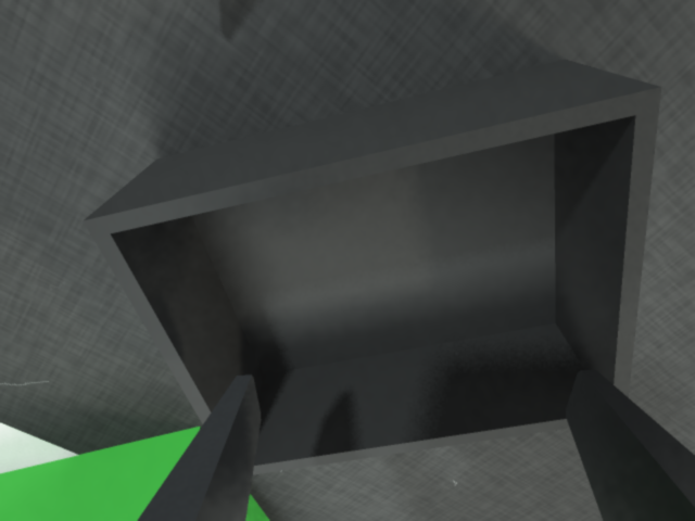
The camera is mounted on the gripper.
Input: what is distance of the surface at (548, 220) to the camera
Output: 12.5 centimetres
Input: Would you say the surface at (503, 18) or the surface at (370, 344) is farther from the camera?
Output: the surface at (370, 344)
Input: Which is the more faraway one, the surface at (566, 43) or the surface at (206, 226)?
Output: the surface at (206, 226)
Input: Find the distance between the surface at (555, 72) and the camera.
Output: 9.8 centimetres
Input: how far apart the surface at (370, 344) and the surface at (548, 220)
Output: 6.6 centimetres
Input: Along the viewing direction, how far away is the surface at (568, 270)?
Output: 12.2 centimetres
